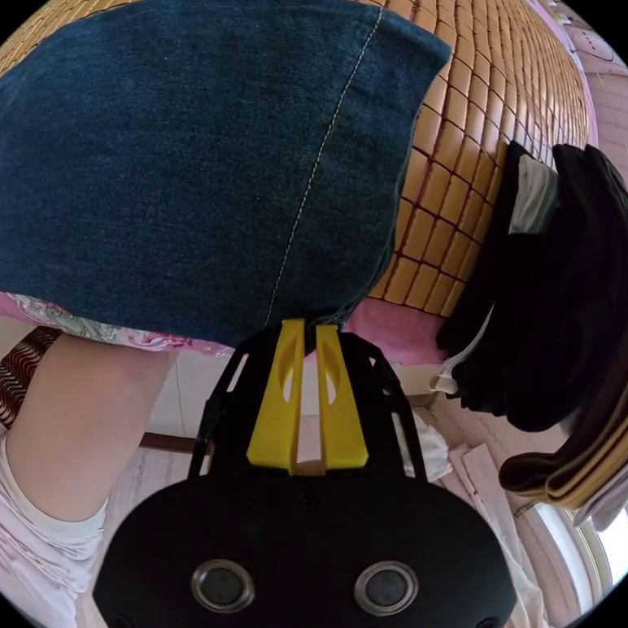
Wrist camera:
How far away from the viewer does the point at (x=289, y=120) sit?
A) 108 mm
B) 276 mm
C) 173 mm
A
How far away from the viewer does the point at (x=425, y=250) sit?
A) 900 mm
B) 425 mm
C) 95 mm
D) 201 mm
D
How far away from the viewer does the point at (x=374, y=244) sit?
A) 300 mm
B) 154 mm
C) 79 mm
B
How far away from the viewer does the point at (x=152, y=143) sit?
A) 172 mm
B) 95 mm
B
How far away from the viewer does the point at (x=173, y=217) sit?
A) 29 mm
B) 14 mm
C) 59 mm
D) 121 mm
D
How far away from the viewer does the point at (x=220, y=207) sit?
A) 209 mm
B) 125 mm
B
